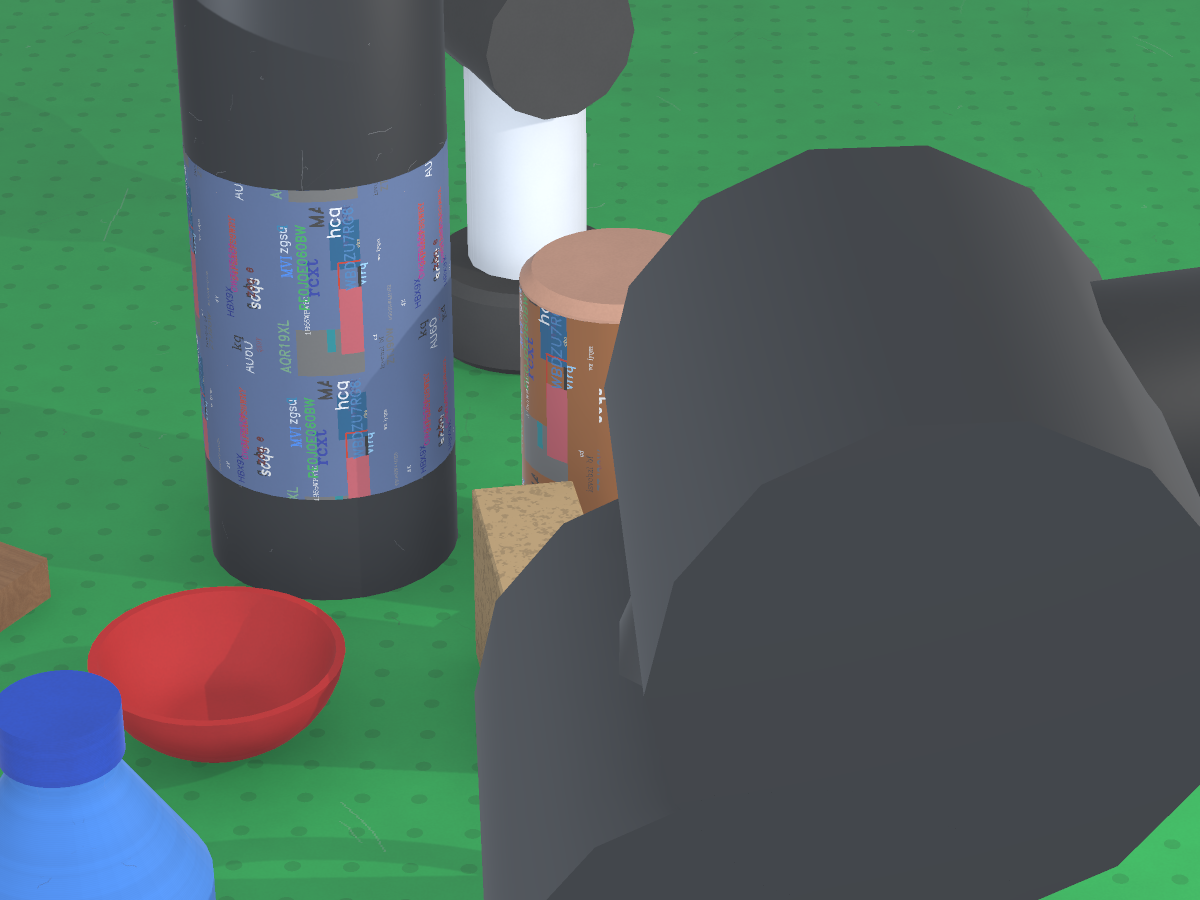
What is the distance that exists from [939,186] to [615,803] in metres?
0.139

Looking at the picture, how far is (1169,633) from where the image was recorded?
567mm

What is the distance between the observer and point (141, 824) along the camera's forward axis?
0.751m

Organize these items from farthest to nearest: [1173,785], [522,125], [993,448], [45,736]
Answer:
1. [522,125]
2. [45,736]
3. [1173,785]
4. [993,448]

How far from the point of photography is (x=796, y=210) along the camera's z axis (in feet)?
2.051

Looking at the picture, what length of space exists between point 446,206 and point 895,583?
53.0 cm

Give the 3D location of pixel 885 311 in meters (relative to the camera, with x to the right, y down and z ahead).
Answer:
(0.052, -0.025, 0.581)

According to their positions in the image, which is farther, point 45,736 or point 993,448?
point 45,736

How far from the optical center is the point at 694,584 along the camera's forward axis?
1.825ft

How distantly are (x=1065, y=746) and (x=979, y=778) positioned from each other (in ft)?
0.055

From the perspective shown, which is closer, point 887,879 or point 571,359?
point 887,879

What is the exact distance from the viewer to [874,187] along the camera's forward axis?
0.628 m

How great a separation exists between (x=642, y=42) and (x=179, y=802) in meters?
0.649

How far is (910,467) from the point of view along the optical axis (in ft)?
1.795

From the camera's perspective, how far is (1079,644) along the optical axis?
1.860 feet

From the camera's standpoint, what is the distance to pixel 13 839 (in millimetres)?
743

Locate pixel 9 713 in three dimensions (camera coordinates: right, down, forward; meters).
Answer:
(-0.137, 0.061, 0.740)

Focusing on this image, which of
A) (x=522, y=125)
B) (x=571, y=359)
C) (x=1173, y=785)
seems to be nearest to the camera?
(x=1173, y=785)

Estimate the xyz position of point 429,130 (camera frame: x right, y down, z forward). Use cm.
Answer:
(-5.6, -10.4, 104.0)

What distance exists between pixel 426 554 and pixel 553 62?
201 mm

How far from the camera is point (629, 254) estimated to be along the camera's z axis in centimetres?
105.8

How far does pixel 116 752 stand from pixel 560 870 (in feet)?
0.613

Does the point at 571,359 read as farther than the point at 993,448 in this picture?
Yes
